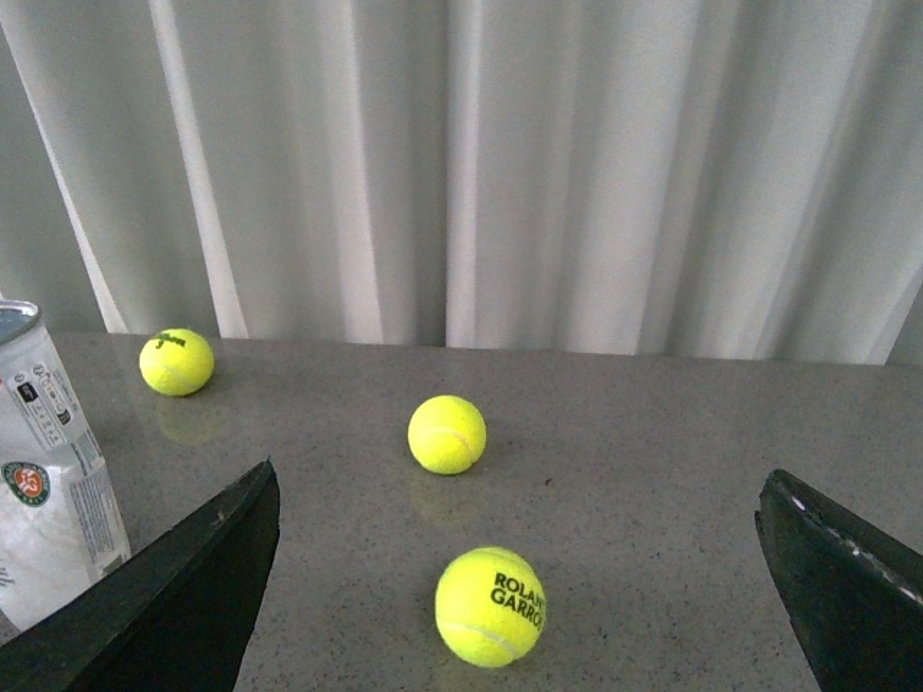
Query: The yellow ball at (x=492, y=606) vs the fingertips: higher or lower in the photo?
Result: lower
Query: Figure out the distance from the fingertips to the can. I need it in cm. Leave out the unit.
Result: 32.4
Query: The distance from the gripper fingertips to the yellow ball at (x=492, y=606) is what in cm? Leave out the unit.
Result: 25.4
